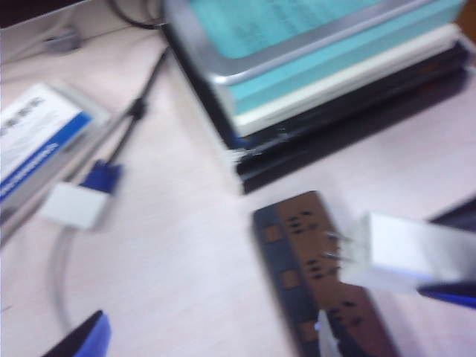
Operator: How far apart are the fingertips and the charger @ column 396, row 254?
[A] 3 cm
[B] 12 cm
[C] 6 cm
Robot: [B]
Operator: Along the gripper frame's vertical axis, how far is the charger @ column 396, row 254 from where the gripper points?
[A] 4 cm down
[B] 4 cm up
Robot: [A]
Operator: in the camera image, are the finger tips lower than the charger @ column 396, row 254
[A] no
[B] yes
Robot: [B]
